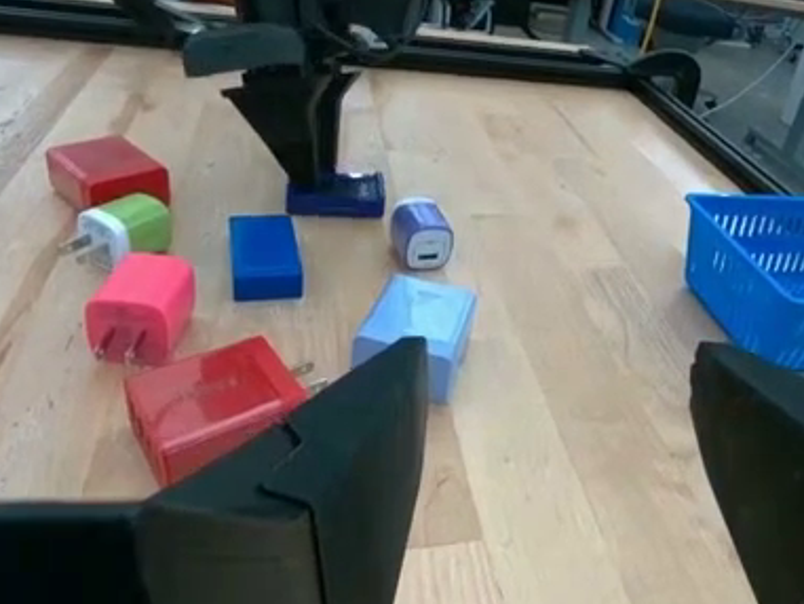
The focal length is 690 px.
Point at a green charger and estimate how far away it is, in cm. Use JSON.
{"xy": [123, 224], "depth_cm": 33.8}
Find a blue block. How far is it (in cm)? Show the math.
Pixel: (425, 309)
Opposite edges: (366, 317), (464, 350)
Span in pixels = √((464 - 366)² + (350 - 317)²) = 103 px
Actual span ≈ 4.7 cm
Depth = focal length · actual span / span in pixels = 690 · 4.7 / 103 = 31.5 cm
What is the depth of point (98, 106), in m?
0.513
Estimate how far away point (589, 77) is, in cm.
77.2
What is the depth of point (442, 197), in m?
0.482
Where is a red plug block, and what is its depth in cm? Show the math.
Pixel: (100, 170)
Opposite edges: (50, 176), (165, 168)
Span in pixels = √((165 - 50)² + (176 - 168)²) = 115 px
Actual span ≈ 6.6 cm
Depth = focal length · actual span / span in pixels = 690 · 6.6 / 115 = 39.6 cm
